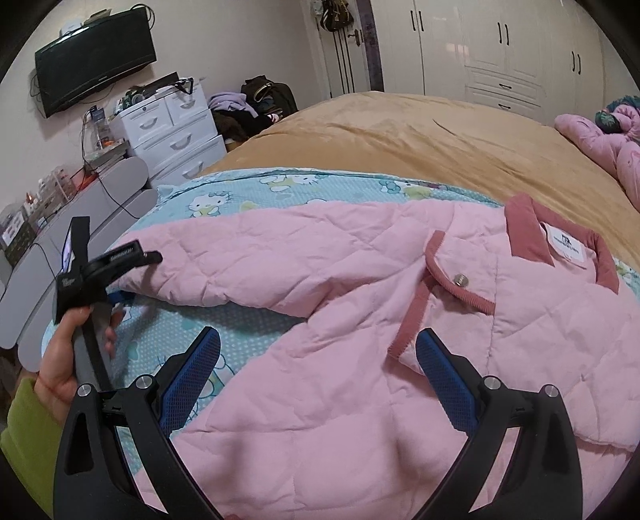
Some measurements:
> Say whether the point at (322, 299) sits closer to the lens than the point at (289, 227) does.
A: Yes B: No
A
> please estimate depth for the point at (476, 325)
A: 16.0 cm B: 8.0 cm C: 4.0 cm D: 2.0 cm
A
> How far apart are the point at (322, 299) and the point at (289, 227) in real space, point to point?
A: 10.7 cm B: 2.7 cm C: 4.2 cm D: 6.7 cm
A
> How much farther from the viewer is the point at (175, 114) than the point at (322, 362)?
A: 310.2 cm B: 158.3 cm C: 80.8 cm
C
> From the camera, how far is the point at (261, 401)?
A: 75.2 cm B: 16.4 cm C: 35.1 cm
B
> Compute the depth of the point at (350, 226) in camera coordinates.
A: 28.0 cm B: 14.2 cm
A
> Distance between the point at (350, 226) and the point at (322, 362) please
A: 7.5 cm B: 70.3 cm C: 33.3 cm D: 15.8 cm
D
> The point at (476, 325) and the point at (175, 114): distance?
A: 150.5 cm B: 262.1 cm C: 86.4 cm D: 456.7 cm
A
